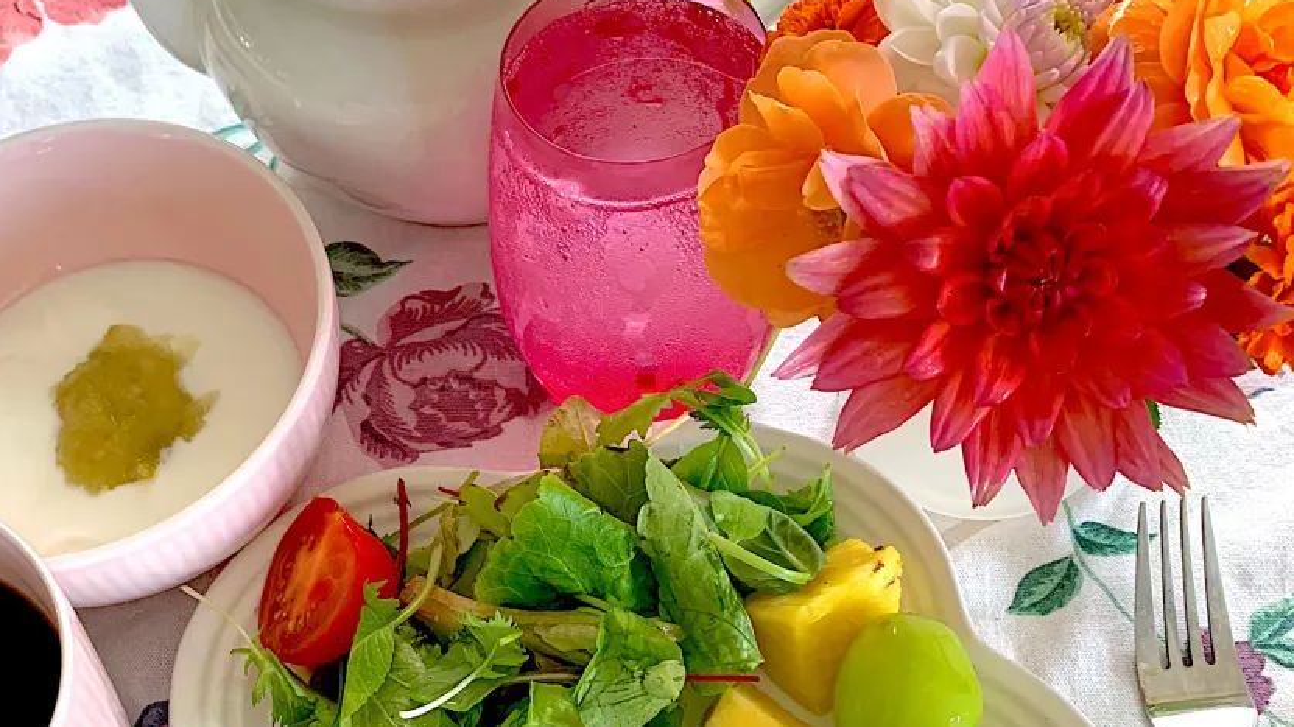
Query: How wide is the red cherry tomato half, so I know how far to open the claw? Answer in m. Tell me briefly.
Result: It's about 0.025 metres across.
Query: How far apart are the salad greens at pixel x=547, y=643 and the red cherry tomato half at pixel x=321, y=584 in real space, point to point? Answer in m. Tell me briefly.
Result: Looks like 0.047 metres.
